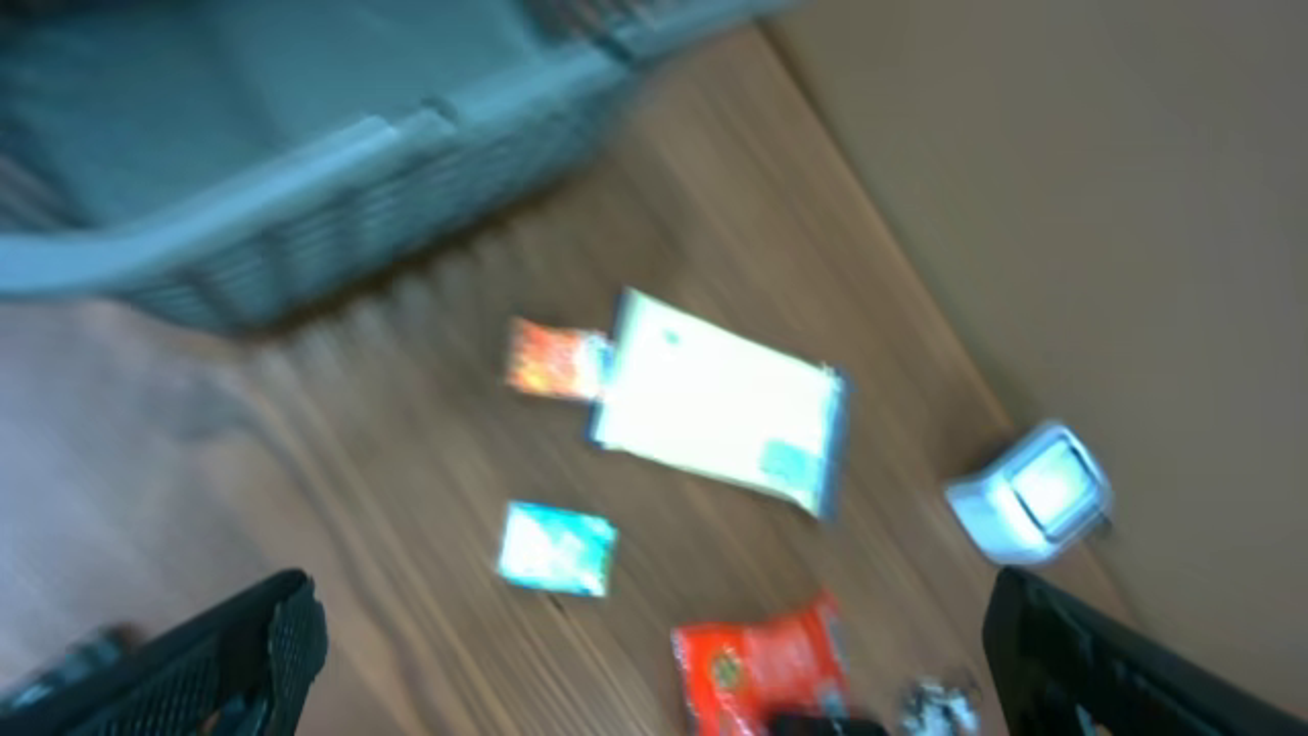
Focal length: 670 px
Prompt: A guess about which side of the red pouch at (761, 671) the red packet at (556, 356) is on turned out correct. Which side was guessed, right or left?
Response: left

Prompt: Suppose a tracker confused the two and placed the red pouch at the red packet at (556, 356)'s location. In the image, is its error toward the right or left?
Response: left

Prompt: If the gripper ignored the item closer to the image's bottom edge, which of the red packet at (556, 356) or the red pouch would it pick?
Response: the red packet

